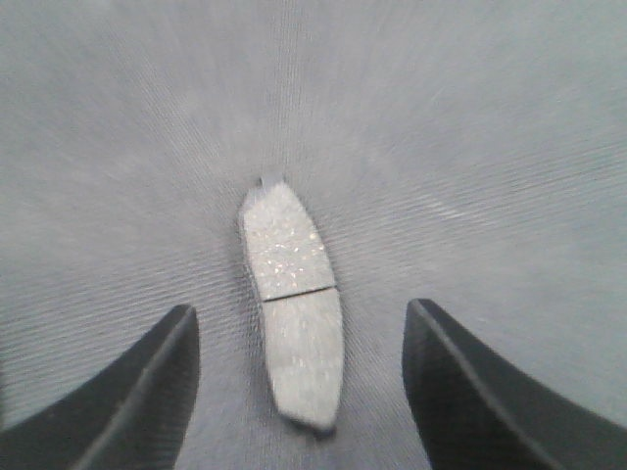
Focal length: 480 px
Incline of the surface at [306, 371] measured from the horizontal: 4°
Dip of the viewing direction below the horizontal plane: 79°
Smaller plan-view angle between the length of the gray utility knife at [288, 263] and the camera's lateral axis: 78°
